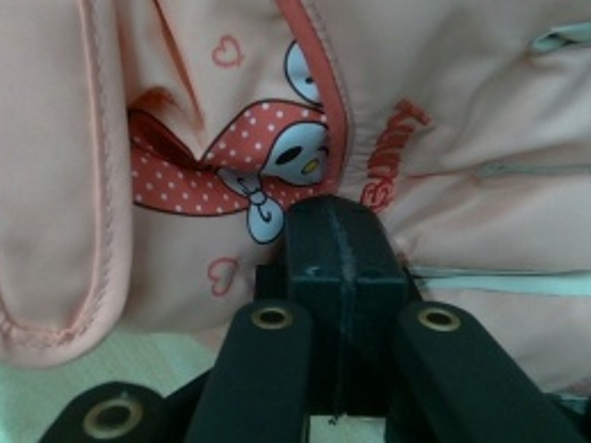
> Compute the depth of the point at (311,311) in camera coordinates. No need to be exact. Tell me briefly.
About 3 inches.
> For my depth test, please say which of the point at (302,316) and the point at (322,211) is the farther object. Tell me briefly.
The more distant is the point at (322,211).
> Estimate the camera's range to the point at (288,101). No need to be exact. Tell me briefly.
I'd estimate 3 inches.
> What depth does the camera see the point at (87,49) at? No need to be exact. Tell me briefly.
Somewhere near 2 inches.
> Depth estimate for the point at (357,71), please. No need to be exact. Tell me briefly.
It's about 3 inches away.
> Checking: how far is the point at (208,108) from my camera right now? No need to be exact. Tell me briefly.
3 inches.
